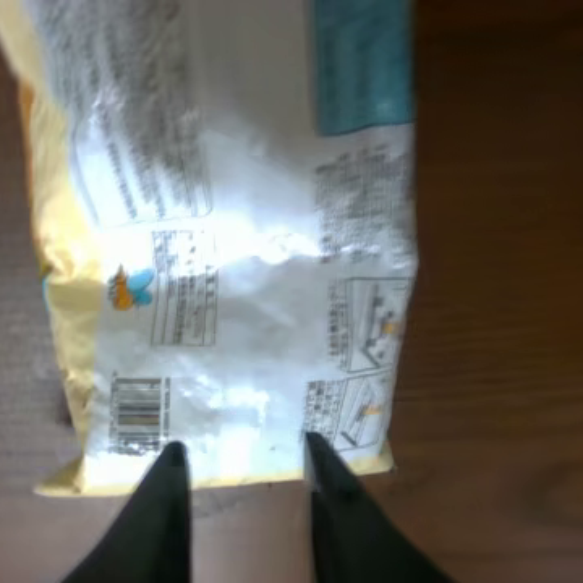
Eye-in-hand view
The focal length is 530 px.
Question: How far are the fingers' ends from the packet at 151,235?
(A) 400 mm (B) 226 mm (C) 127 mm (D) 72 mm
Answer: D

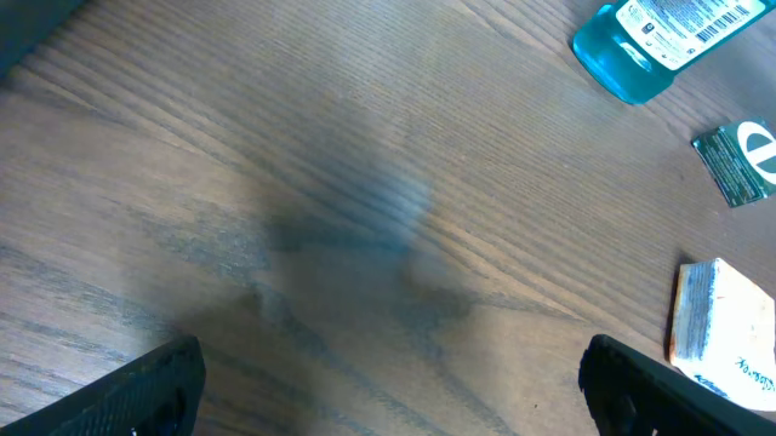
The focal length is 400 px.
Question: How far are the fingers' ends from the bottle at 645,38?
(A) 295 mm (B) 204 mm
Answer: A

